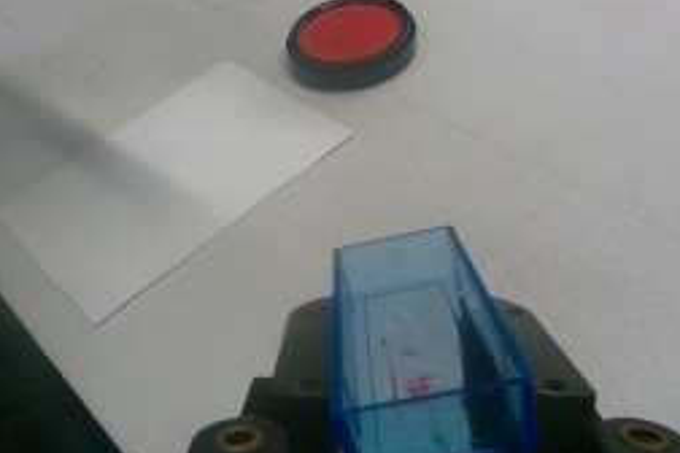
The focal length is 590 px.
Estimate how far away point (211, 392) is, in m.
0.213
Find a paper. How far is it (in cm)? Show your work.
Pixel: (136, 203)
Endpoints: (44, 270), (280, 95)
Apparent size = √((280 - 44)² + (270 - 95)²) = 294 px
Physical size ≈ 14.4 cm
Distance from the camera = focal length × physical size / apparent size = 590 × 14.4 / 294 = 28.9 cm
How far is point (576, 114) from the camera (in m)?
0.268
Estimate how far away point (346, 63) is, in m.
0.293
